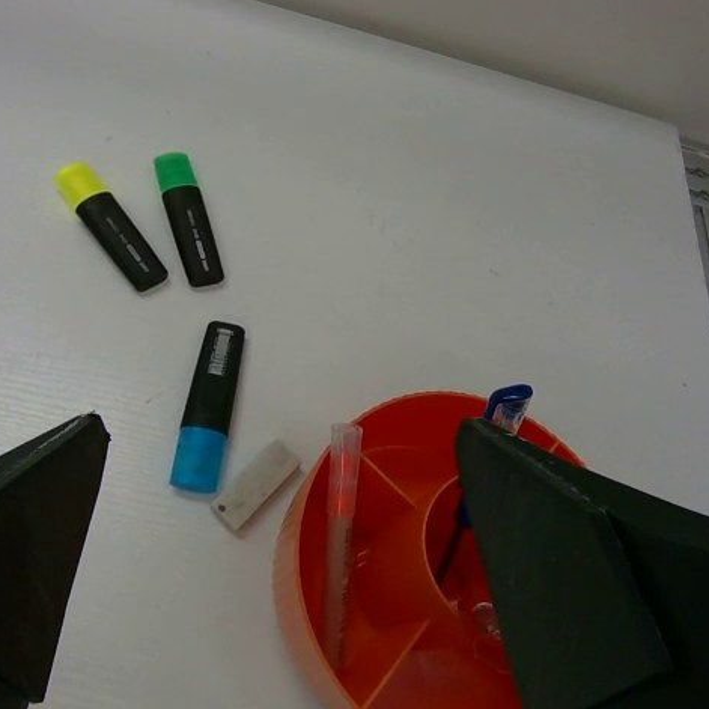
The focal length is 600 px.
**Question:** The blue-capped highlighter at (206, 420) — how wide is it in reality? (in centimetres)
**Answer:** Roughly 2.6 cm.

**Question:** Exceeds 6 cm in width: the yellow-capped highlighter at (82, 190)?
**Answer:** No.

